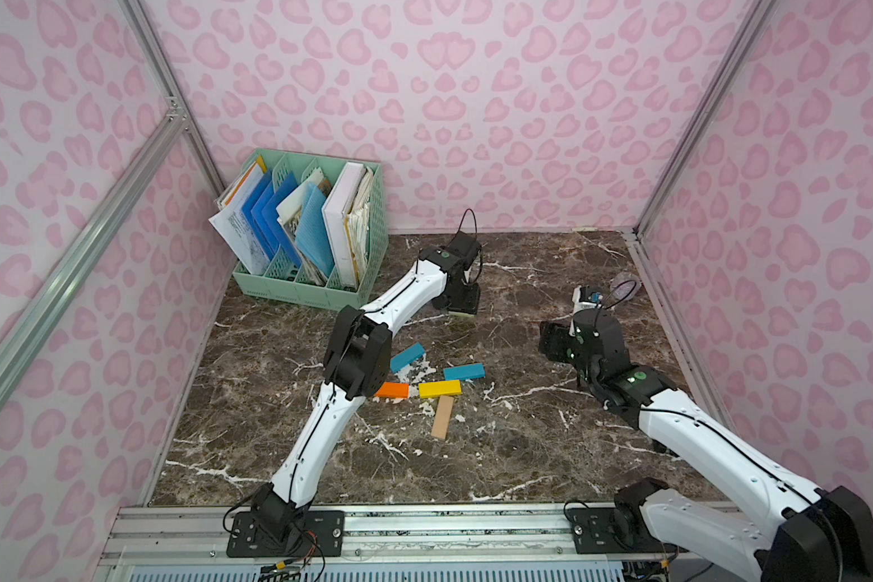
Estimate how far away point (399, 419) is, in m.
0.886
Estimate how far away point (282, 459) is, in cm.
84.0
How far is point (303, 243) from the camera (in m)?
0.926
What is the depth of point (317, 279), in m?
1.043
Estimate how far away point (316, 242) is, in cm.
96.3
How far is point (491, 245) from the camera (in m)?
1.206
